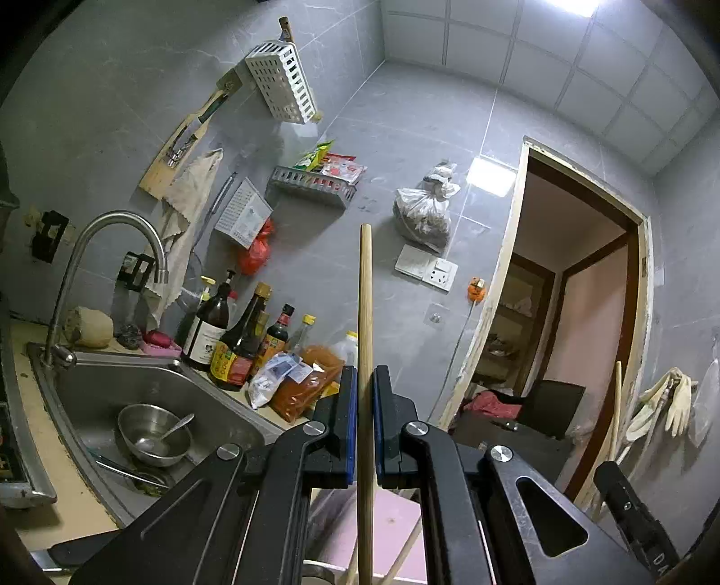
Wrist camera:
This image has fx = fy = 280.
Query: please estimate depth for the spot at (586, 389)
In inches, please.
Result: approximately 40.5 inches
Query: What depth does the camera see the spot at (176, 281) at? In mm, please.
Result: approximately 511 millimeters
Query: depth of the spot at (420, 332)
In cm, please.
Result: approximately 75.6 centimeters
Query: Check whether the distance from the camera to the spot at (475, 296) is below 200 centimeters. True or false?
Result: true
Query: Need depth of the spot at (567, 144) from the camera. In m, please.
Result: approximately 0.831 meters
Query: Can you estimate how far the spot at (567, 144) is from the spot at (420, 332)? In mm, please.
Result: approximately 1114 millimeters
